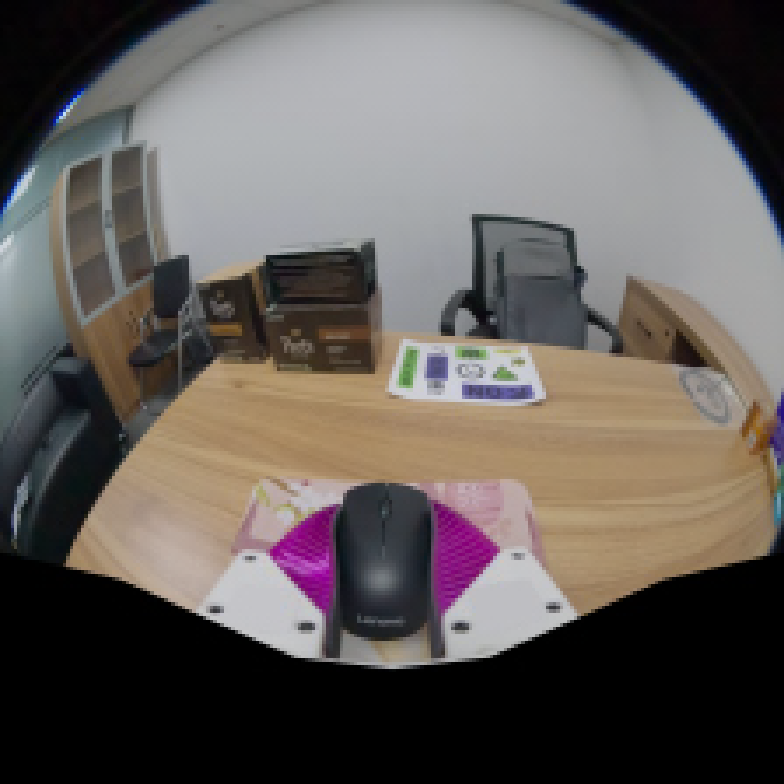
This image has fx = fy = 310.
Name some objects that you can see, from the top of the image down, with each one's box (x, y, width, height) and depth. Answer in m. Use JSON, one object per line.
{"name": "black chair", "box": [441, 214, 182, 140], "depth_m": 0.903}
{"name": "black office chair", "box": [130, 256, 84, 157], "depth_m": 1.461}
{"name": "brown cardboard box", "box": [196, 262, 74, 98], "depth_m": 0.391}
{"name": "brown cardboard box", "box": [266, 287, 116, 87], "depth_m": 0.396}
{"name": "sticker sheet", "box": [388, 340, 158, 66], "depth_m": 0.412}
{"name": "pink mouse pad", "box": [231, 476, 315, 91], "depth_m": 0.241}

